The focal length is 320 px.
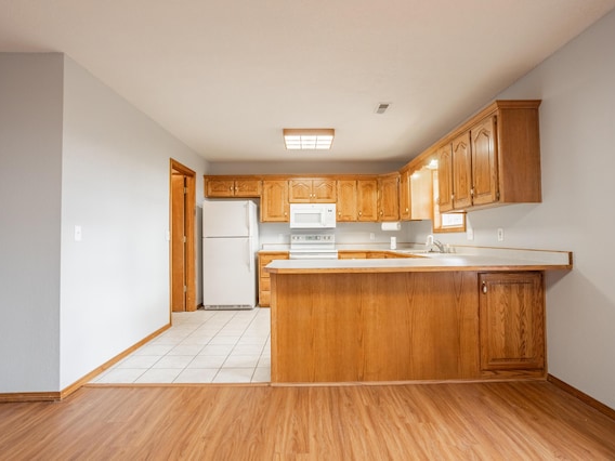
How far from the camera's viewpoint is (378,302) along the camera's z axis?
2416 millimetres

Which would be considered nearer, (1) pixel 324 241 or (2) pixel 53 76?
(2) pixel 53 76

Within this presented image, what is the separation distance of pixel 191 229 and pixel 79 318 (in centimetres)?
251

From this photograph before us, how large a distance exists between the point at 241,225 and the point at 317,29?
3.38 m

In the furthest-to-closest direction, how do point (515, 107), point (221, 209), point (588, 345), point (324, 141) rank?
point (221, 209)
point (324, 141)
point (515, 107)
point (588, 345)

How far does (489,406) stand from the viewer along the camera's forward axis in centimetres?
205

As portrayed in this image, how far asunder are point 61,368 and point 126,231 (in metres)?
1.28

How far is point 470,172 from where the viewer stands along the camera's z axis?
2.85 metres

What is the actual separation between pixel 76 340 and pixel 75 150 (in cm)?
141

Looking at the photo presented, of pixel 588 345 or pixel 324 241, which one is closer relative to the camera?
pixel 588 345

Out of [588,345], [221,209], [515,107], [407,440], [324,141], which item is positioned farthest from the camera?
[221,209]

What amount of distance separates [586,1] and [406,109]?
1645 mm

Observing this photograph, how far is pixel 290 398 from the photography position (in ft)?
7.25

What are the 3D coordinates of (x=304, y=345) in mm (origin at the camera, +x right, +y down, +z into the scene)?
(-17, 859, 2414)

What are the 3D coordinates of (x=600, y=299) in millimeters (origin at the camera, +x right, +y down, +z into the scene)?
(1828, 429, 1957)

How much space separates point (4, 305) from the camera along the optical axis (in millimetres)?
2323

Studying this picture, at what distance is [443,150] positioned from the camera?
11.3 ft

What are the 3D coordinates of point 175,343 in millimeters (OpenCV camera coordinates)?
(-1375, 1188, 3450)

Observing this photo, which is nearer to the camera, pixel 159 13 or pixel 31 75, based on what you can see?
pixel 159 13

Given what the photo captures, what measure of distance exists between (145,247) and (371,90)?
280cm

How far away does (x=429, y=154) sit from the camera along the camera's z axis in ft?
12.5

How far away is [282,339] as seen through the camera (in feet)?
7.91

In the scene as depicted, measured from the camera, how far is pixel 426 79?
268 cm
